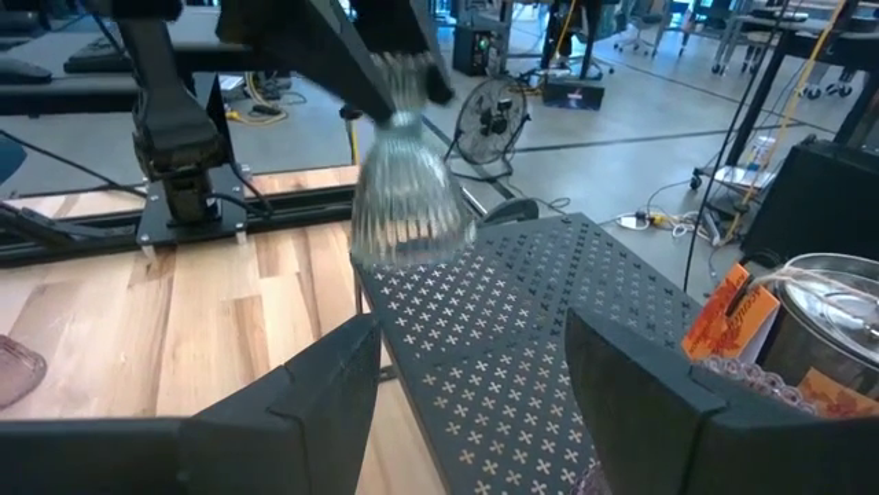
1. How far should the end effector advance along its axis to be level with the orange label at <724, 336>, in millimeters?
73
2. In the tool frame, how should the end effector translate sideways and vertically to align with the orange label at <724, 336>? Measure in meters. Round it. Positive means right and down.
(+0.12, +0.05)
